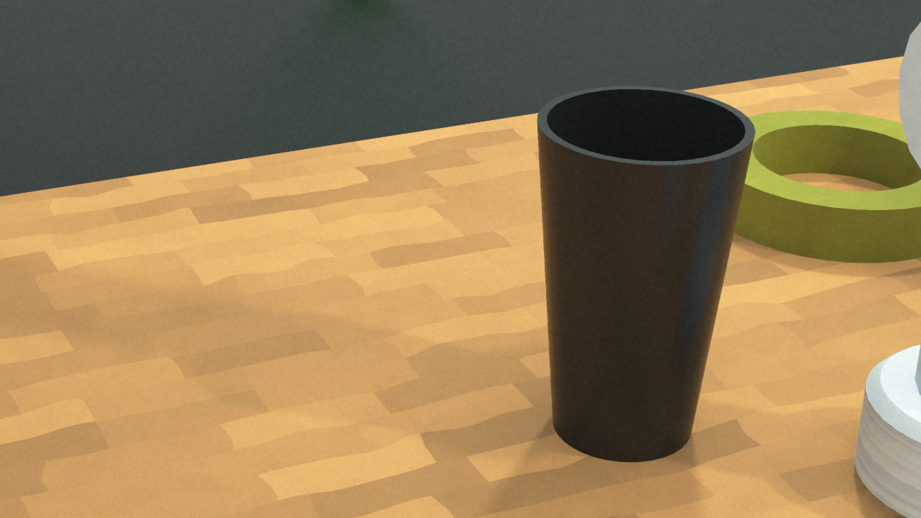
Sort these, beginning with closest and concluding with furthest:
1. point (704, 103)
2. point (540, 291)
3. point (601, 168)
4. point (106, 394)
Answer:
point (601, 168)
point (704, 103)
point (106, 394)
point (540, 291)

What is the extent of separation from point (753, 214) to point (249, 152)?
2.045 metres

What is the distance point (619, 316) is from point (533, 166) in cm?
25.9

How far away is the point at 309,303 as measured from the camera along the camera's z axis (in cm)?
61.8

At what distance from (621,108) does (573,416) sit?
0.335 ft

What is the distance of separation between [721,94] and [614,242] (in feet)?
1.239

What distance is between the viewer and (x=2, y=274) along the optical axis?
63.4 centimetres

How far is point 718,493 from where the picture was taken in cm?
50.7

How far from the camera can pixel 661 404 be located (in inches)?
20.17

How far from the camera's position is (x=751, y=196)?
0.670m

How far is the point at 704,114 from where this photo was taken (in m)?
0.517

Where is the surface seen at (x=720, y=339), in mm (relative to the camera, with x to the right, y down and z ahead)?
(97, 30, 599)

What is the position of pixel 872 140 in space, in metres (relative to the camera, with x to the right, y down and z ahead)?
(0.188, -0.054, 0.731)

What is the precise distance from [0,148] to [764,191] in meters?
2.175

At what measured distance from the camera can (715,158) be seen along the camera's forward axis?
471 millimetres

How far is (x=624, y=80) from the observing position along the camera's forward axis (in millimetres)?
3015

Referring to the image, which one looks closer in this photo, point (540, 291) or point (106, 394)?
point (106, 394)

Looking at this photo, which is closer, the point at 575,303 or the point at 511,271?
the point at 575,303

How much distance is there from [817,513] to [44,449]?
0.248 meters

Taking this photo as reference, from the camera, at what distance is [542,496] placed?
50.4 cm

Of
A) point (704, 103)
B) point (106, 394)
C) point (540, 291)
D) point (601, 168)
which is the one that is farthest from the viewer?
point (540, 291)

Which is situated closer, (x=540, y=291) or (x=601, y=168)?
(x=601, y=168)

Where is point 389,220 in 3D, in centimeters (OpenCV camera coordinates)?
(-3.0, -1.7, 68.8)
